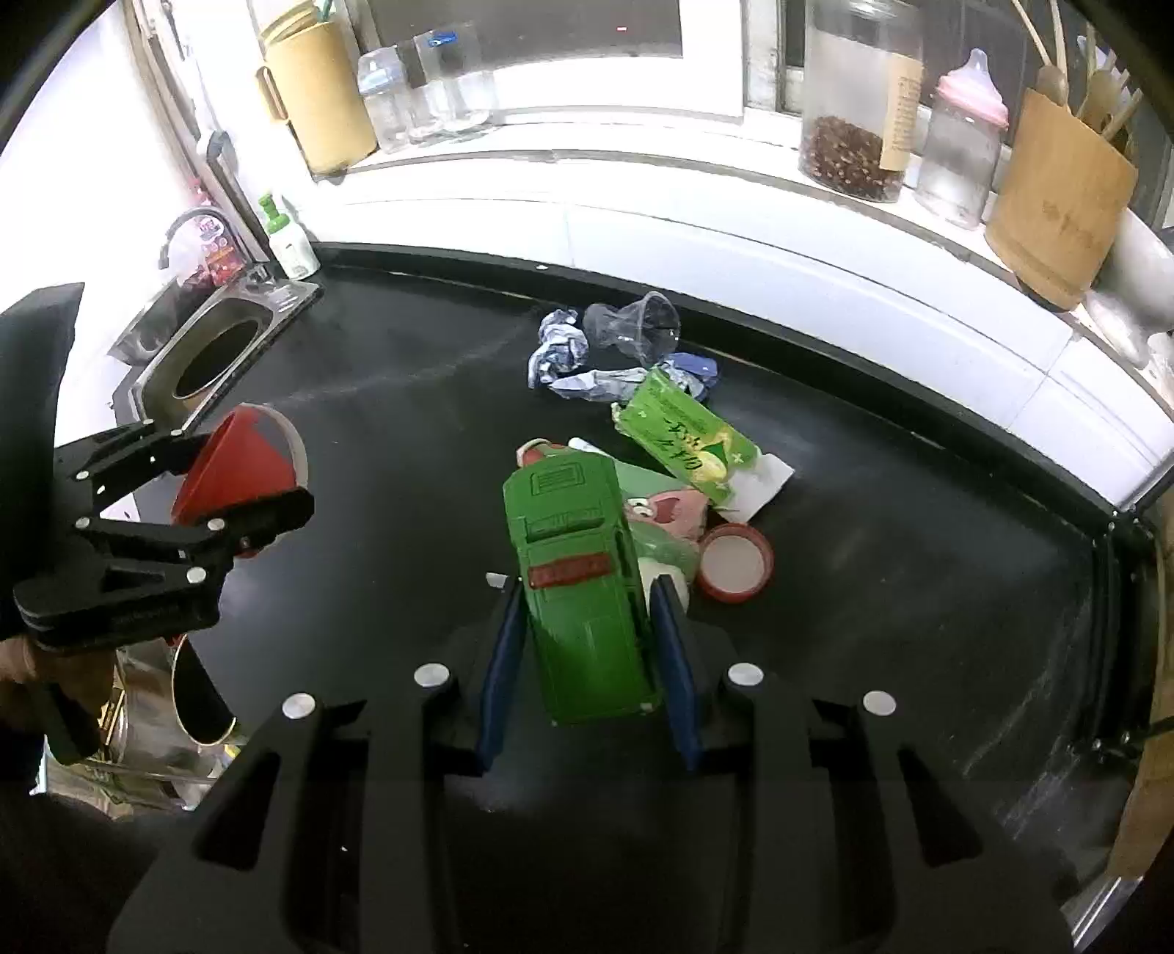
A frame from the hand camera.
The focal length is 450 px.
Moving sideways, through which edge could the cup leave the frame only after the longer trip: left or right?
right
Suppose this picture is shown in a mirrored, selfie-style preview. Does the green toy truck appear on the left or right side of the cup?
left
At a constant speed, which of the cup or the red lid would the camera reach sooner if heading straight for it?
the cup
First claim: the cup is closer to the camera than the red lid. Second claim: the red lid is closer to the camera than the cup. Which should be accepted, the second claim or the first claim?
the first claim
